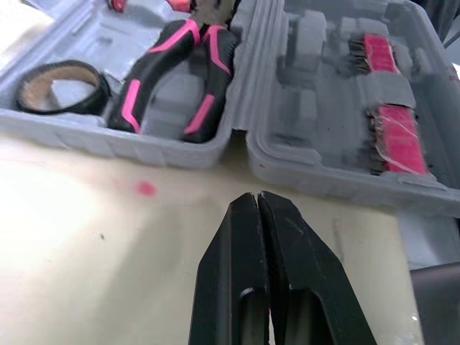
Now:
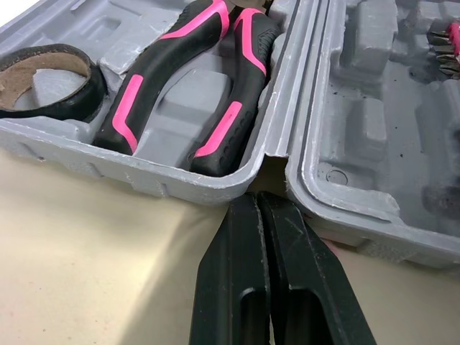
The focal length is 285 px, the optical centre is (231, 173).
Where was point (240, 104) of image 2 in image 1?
[212, 97]
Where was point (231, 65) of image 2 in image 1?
[203, 69]
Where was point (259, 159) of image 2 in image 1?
[228, 131]
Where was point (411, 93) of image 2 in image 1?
[337, 85]
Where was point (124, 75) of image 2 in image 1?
[124, 81]
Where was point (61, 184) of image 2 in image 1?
[82, 164]
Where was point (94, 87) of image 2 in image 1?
[102, 91]
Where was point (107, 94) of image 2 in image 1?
[110, 96]
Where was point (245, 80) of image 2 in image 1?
[215, 80]
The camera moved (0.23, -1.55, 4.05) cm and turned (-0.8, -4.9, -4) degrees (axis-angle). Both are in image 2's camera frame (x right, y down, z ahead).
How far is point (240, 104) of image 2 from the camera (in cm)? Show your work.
Same point in image 1: (212, 97)
Lens distortion: small
Corrected for the turn = (212, 97) rotated by (0.8, 4.9, 4) degrees = (242, 93)
Parallax in y = 93 - 104 = -11 px
Pixels from centre = 93 - 173 = -80 px
Depth = (focal length × move down - pixels from centre × move ahead) / parallax = (285 × (-1.55) - (-80) × 4.05) / (-11) = (-441.75 - (-324)) / (-11) = -117.75 / (-11) = 10.7 cm
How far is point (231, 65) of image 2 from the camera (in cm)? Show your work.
Same point in image 1: (203, 69)
Lens distortion: small
Corrected for the turn = (203, 69) rotated by (0.8, 4.9, 4) degrees = (235, 64)
Parallax in x = 235 - 231 = 4 px, too small to triangulate
Estimated depth ≈ 13.7 cm
